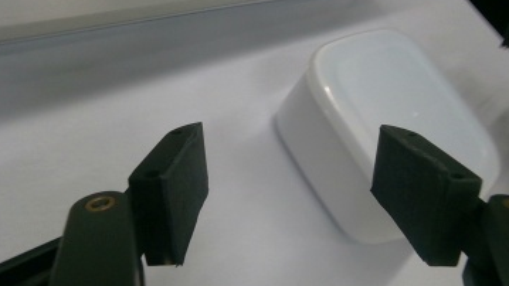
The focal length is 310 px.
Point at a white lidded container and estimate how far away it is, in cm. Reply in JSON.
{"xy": [396, 105], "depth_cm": 18.1}
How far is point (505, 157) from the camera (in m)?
0.334
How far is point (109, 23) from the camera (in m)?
0.191
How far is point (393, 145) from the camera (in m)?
0.098
